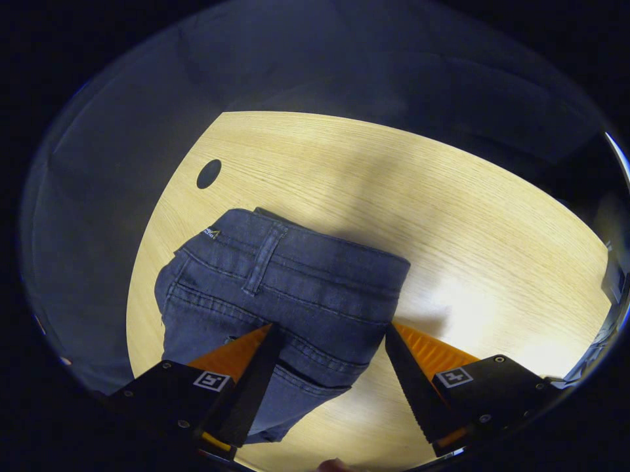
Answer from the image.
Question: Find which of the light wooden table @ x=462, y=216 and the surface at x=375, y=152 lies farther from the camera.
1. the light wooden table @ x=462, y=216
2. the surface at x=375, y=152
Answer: 2

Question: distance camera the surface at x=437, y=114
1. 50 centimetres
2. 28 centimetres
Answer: 1

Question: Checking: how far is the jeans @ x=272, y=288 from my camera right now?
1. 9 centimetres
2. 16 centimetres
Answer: 2

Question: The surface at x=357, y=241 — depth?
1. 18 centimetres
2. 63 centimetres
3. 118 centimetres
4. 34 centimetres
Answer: 1

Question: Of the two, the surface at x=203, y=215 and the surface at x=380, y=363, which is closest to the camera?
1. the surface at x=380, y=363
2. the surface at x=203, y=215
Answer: 1

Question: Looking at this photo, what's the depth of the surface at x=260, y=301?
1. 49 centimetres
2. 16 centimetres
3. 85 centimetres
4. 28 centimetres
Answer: 2

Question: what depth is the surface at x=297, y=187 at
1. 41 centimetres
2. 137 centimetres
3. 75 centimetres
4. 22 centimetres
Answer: 4

